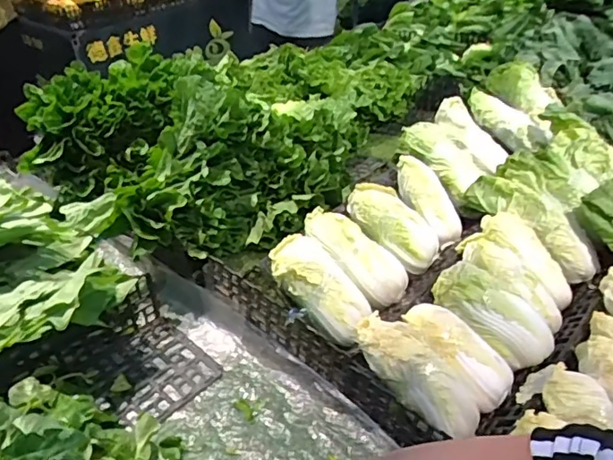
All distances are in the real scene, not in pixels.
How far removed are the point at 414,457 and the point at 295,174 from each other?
2.554ft

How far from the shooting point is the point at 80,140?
3.679 ft

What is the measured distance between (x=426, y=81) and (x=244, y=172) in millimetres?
744

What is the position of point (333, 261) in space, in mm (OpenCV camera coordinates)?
(44, 52, 887)

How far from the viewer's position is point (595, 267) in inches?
39.39

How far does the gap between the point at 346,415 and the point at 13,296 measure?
0.540 meters

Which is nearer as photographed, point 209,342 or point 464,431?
point 464,431

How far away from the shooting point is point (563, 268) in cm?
101.3

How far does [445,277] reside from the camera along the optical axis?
840mm

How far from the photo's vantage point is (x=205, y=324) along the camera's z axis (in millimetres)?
985

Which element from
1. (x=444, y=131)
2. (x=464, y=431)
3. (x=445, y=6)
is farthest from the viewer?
(x=445, y=6)

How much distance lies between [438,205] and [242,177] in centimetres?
38.6

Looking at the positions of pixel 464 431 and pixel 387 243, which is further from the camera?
pixel 387 243

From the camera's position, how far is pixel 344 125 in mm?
1344

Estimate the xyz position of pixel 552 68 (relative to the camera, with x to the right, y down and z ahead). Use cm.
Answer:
(65.3, -42.9, 144.1)

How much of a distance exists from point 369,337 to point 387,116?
937mm

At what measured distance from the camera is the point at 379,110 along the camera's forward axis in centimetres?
148.2

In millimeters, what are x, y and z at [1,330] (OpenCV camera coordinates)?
(-458, 151, 814)

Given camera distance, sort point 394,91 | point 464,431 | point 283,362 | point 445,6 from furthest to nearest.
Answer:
point 445,6, point 394,91, point 283,362, point 464,431

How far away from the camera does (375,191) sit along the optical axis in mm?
989

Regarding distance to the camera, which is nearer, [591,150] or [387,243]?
[387,243]

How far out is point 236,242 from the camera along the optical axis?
103.6 cm

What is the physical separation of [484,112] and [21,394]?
1148mm
